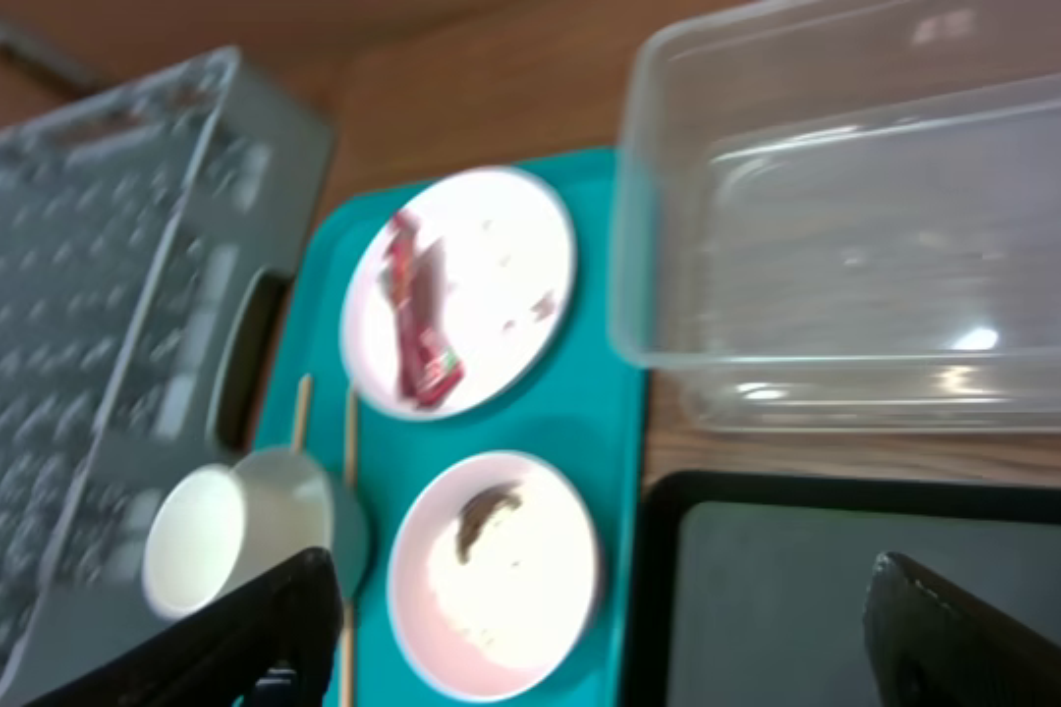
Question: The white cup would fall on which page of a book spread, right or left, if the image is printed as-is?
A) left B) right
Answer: A

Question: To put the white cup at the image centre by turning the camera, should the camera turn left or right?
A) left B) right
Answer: A

